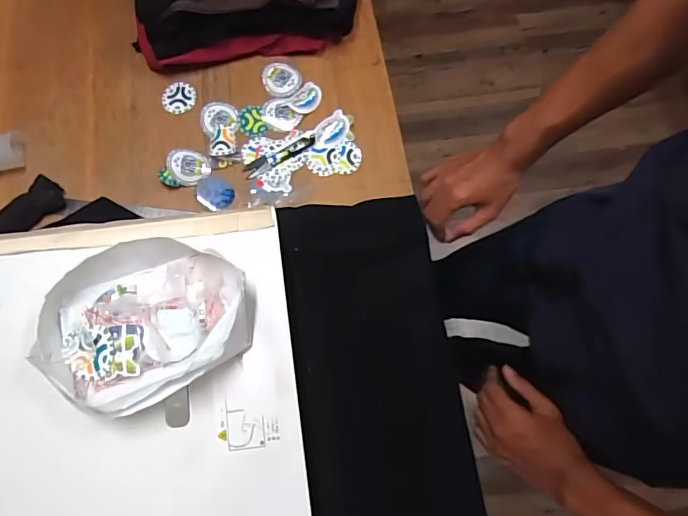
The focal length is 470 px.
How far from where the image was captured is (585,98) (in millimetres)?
514

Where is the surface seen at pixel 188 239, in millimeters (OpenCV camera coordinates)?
(-170, -20, 503)

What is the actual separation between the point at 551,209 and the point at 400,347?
30.0 cm

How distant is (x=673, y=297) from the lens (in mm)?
379

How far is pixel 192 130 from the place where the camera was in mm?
720

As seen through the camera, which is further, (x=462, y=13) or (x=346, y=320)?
(x=462, y=13)

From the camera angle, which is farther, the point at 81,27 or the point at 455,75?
the point at 455,75

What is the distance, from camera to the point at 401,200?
713mm

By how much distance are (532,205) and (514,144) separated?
1103mm

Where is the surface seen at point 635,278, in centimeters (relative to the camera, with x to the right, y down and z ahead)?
(23.9, 1.7, 41.8)

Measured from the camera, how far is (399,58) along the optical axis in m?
1.668

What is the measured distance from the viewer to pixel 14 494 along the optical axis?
0.430 meters

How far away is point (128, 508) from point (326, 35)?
69.0 centimetres

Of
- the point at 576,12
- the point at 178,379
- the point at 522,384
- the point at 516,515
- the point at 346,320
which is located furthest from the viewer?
the point at 576,12

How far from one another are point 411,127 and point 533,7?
710 mm

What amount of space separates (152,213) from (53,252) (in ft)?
0.655

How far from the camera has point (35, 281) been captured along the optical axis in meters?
0.482

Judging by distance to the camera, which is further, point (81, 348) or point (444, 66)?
point (444, 66)

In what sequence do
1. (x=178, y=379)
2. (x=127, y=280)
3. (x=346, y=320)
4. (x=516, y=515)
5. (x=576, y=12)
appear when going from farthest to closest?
(x=576, y=12), (x=516, y=515), (x=346, y=320), (x=127, y=280), (x=178, y=379)

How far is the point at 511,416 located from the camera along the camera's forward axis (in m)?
0.553

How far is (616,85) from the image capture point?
0.496 m

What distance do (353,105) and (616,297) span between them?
1.534 ft

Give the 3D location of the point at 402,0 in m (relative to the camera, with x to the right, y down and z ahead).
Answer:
(0.205, -0.928, 1.735)
